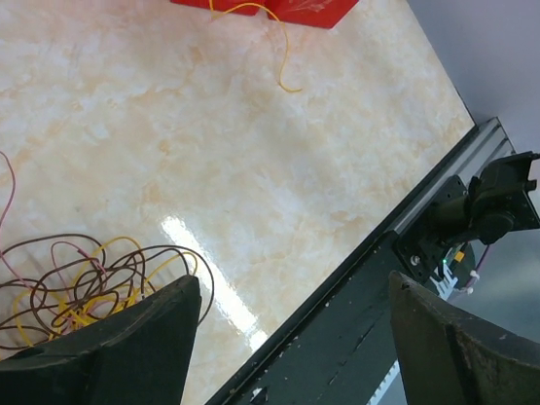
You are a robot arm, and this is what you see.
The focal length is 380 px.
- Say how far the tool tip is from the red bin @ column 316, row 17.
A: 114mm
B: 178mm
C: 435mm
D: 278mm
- C
